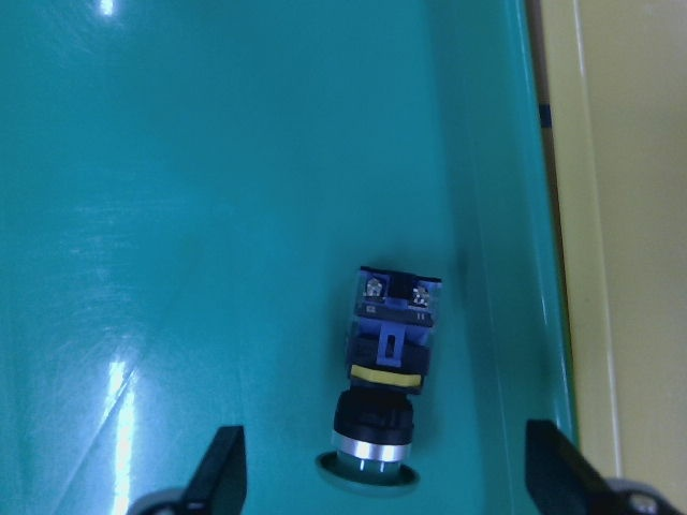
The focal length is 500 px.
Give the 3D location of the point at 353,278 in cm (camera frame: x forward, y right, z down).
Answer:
(20.5, 0.3, 0.9)

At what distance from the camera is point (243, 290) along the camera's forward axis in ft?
0.67

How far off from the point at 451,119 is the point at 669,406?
0.15 metres

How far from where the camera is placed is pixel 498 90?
0.19m

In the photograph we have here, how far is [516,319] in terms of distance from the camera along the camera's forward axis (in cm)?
19.2

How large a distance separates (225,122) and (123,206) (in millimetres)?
54

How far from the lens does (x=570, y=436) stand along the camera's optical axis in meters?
0.18

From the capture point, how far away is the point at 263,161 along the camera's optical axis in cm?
20.7

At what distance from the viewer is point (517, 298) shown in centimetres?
19.1

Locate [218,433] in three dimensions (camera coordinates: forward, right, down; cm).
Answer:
(14.0, -3.6, 5.0)

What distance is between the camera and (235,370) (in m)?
0.20

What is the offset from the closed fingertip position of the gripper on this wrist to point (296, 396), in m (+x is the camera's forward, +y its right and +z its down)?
(0.041, -0.032, -0.002)

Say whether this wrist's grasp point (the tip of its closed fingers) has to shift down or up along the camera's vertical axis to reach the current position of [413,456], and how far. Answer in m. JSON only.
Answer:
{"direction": "down", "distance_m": 0.023}

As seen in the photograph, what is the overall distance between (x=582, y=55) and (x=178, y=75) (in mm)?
159

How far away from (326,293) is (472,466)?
0.299 ft

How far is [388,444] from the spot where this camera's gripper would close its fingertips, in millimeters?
12

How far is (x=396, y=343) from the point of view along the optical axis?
0.555 ft

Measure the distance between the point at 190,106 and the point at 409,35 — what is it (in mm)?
97

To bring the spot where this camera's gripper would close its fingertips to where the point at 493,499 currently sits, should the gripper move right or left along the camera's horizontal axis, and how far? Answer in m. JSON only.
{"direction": "right", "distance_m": 0.047}

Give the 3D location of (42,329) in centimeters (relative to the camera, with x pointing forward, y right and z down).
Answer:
(20.1, -12.3, 2.9)

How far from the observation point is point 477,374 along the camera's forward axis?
203mm
